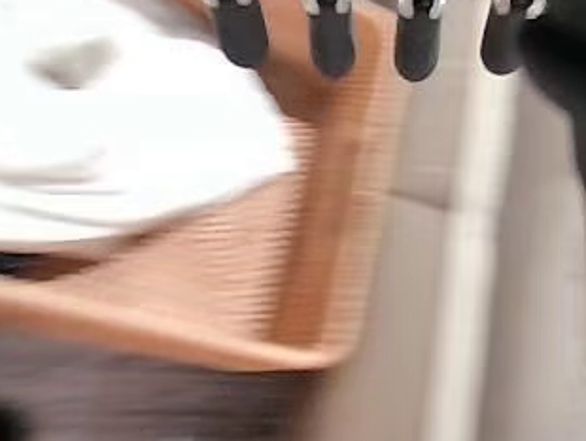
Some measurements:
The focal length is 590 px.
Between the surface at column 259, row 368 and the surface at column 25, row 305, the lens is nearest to the surface at column 25, row 305.
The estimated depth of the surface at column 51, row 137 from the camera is 0.392 meters.
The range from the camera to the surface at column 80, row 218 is 0.405 meters.
